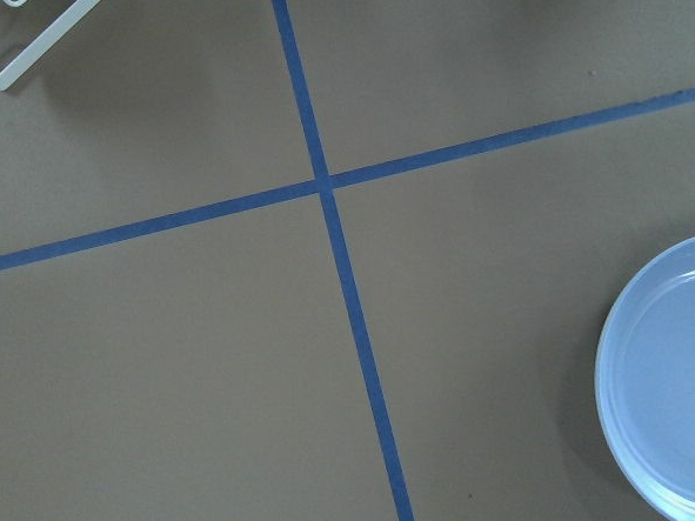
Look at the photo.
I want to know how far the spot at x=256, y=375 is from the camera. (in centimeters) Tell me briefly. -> Approximately 37.0 cm.
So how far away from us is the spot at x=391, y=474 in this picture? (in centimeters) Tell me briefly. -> It's about 36.4 cm away.
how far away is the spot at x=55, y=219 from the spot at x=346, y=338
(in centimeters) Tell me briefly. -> Estimated: 21.7 cm.
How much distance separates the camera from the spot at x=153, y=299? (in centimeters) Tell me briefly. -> I'd estimate 37.6 cm.
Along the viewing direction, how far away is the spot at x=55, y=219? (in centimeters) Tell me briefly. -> It's about 38.2 cm away.
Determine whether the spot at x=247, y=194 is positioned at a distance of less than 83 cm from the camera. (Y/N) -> Y
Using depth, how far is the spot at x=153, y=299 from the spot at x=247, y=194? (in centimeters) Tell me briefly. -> approx 9.6 cm
